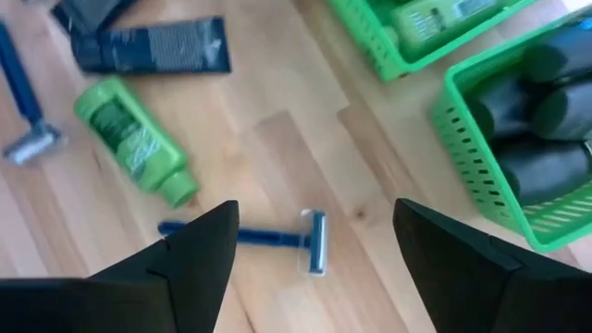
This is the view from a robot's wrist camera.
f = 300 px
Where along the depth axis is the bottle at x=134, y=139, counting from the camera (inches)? 7.6 inches
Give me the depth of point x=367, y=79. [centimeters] 22.8 centimeters
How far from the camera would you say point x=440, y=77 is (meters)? 0.229 meters
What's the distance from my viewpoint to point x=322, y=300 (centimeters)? 20.9 centimeters
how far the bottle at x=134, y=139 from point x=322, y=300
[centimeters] 16.6 centimeters
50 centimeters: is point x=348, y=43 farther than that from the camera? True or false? False
